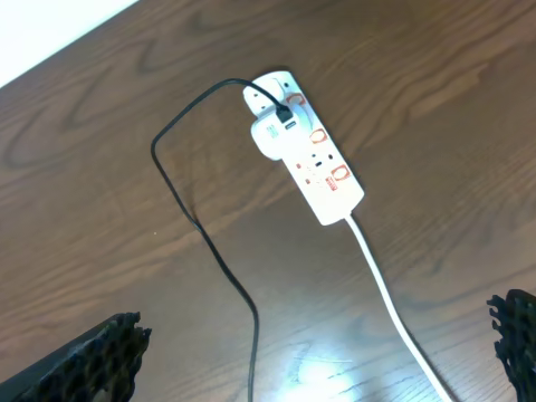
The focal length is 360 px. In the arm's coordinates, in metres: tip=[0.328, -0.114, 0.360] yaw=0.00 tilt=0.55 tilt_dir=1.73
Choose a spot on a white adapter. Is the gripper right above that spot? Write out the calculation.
White adapter: pixel (294, 140)
Going straight down, the gripper lands at: (334, 259)
Error right in the picture: about -0.045 m
Error up in the picture: about 0.139 m
Picture right, in the arm's axes = (cos(yaw), sin(yaw)) = (cos(0.00), sin(0.00)) = (1.000, 0.000)
Picture up, in the arm's axes = (-sin(yaw), cos(yaw)) = (0.000, 1.000)
Move = error right * picture right + error up * picture up = -0.045 * (1.000, 0.000) + 0.139 * (0.000, 1.000) = (-0.045, 0.139) m
New position = tip + move = (0.328, -0.114) + (-0.045, 0.139) = (0.283, 0.025) m
Distance to move = sqrt((-0.045)^2 + 0.139^2) = 0.146 m
Lined up (within 0.02 m)? 0.146 >= 0.02, so no
